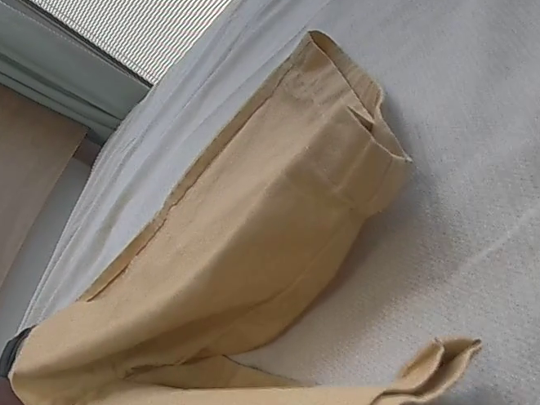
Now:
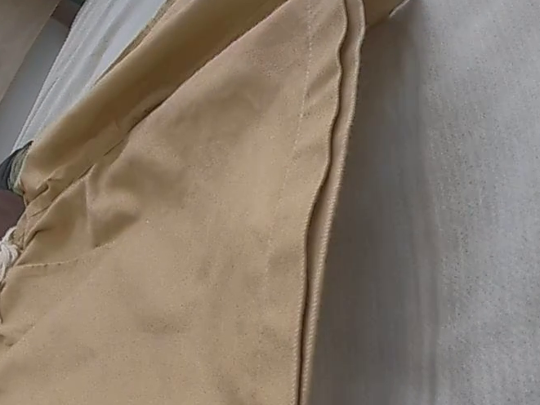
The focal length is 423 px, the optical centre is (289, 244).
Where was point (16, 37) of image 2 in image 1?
[36, 180]
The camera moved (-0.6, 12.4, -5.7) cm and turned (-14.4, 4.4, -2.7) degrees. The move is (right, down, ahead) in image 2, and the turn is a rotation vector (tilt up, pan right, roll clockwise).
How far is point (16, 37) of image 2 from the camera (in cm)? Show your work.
In image 1: (36, 180)
Lens distortion: too large to triangulate
Depth by eye ≈ 105.0 cm
